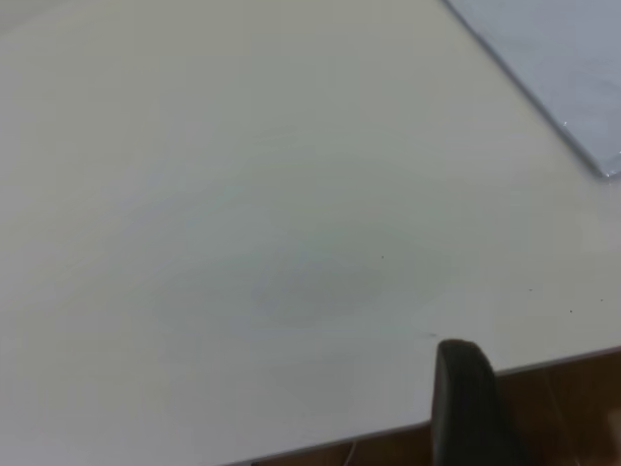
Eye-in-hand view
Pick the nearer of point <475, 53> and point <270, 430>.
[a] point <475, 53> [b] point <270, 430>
b
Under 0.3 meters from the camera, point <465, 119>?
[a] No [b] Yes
a
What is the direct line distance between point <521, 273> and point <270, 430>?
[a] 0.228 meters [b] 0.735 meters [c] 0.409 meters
a
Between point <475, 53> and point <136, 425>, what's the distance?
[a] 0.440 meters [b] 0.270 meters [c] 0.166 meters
a
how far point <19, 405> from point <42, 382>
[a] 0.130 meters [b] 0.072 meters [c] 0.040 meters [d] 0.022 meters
d
